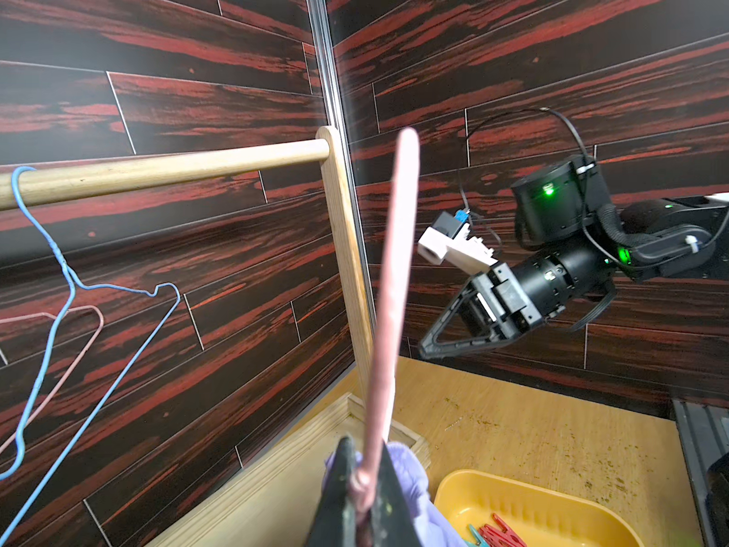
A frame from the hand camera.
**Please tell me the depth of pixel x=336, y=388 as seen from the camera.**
I'd say 83.7 cm.

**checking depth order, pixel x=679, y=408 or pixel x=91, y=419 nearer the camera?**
Pixel x=91, y=419, it seems.

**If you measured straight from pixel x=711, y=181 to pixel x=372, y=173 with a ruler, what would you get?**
About 63.2 cm apart.

